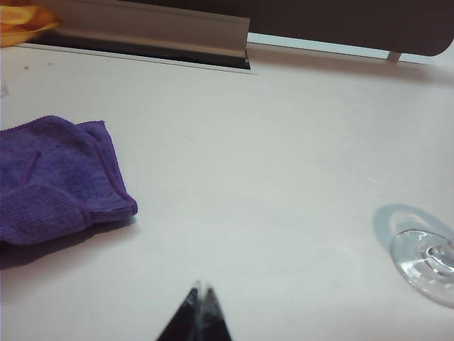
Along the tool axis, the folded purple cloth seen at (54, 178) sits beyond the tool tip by 0.167 m.
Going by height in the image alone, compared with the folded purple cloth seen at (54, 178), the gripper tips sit lower.
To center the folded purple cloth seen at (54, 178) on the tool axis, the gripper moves 0.141 m left and 0.056 m down.
